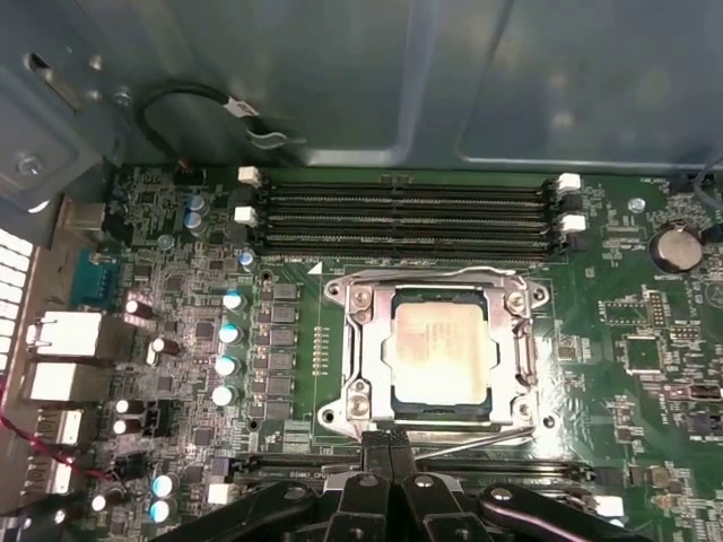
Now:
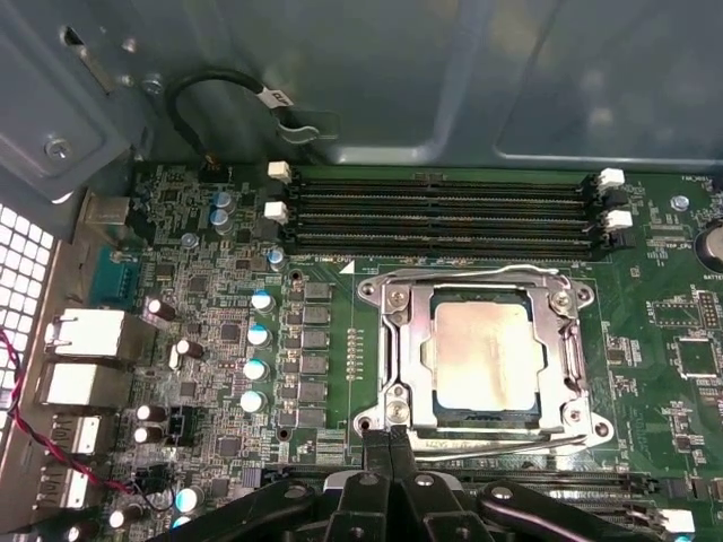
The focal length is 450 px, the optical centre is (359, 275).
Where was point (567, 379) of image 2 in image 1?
[518, 375]
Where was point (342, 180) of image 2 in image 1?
[311, 182]
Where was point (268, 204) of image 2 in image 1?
[238, 209]
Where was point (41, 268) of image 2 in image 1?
[21, 274]
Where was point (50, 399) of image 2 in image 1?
[33, 395]
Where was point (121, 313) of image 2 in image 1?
[98, 315]
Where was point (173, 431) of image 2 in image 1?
[150, 423]
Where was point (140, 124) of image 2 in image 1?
[111, 135]
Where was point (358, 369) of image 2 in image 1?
[323, 365]
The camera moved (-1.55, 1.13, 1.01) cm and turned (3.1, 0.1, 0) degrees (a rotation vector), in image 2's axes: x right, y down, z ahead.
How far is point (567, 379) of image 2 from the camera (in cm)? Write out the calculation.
Match in image 1: (518, 375)
Lens distortion: small
With the camera's turn undone = (518, 375) rotated by (-3.1, -0.1, 0) degrees = (519, 401)
Disparity in x = 519 - 567 = -48 px
Pixels from centre = 519 - 359 = 160 px
Depth = (focal length * move right - pixels from centre * move ahead) / disparity = (450 * (-1.55) - 160 * 1.01) / (-48) = (-697.5 - 161.6) / (-48) = -859.1 / (-48) = 17.9 cm
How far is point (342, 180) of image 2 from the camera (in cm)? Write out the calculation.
Match in image 1: (311, 182)
Lens distortion: small
With the camera's turn undone = (311, 182) rotated by (-3.1, -0.1, 0) degrees = (311, 207)
Disparity in x = 311 - 342 = -31 px
Pixels from centre = 311 - 359 = -48 px
Depth = (focal length * move right - pixels from centre * move ahead) / disparity = (450 * (-1.55) - (-48) * 1.01) / (-31) = (-697.5 - (-48.48)) / (-31) = -649.02 / (-31) = 20.9 cm
